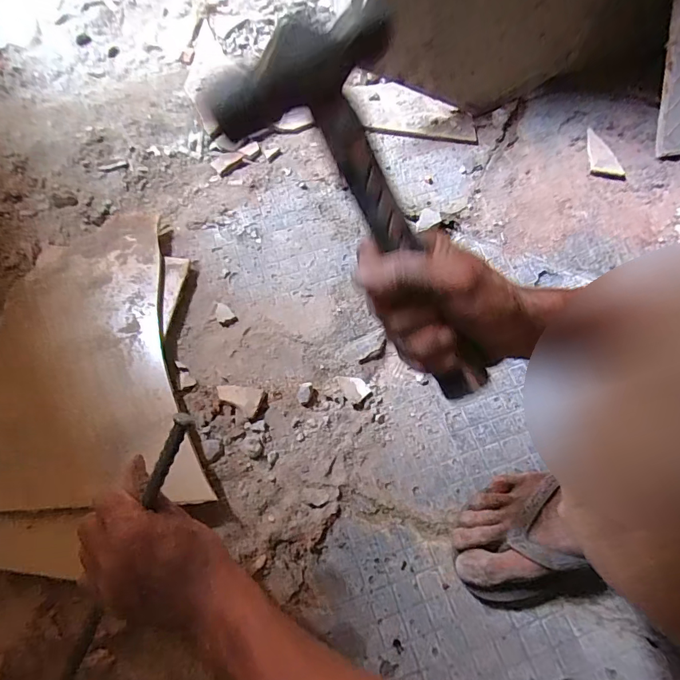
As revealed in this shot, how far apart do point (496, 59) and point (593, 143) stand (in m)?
0.205

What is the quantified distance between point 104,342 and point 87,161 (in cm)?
35.0

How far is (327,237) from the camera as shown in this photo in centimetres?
63.9

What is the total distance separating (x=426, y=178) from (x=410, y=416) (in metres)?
0.380

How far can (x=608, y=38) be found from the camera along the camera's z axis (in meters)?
0.706

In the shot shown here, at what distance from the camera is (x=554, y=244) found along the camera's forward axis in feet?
2.058

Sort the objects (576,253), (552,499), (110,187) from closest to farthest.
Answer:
(552,499)
(576,253)
(110,187)

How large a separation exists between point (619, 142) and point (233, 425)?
74.2 centimetres

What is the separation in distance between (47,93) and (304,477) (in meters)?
0.798

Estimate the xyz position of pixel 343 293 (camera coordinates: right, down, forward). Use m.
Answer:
(0.005, -0.064, 0.602)

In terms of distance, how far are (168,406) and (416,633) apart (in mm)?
353

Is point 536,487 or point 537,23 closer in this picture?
point 536,487

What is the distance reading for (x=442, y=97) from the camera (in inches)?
27.36

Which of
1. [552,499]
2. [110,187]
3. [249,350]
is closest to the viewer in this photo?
[552,499]

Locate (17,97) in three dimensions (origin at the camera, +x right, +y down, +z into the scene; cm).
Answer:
(-55.8, -42.0, 75.4)

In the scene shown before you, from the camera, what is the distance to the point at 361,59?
61.0 cm

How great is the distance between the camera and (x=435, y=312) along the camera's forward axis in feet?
0.943

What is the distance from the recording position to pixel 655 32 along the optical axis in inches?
27.71

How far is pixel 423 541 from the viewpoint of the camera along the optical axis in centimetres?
47.4

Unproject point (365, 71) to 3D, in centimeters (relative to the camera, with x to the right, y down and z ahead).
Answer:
(3.6, -38.5, 62.3)

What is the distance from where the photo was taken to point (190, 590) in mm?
310

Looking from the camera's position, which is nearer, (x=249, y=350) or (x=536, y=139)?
(x=249, y=350)

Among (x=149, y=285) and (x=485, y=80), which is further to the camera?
(x=485, y=80)
